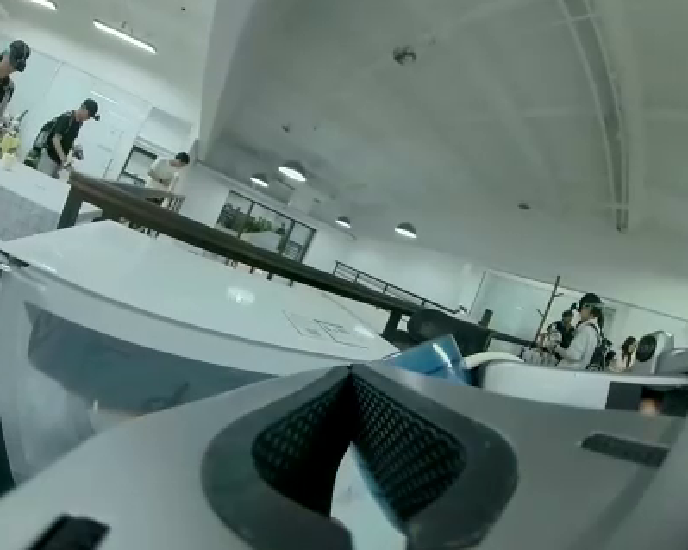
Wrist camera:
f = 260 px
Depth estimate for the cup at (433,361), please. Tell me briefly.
Depth: 0.12 meters.
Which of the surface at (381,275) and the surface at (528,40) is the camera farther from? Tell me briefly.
Probably the surface at (381,275).
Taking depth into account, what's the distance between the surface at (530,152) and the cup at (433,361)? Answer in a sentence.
They're about 4.11 meters apart.
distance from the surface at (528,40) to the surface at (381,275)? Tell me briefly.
roughly 4.95 meters
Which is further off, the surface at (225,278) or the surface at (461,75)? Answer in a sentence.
It would be the surface at (461,75).
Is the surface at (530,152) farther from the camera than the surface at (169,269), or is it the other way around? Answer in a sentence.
It would be the surface at (530,152).
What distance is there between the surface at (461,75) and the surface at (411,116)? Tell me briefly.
Roughly 1.06 meters.
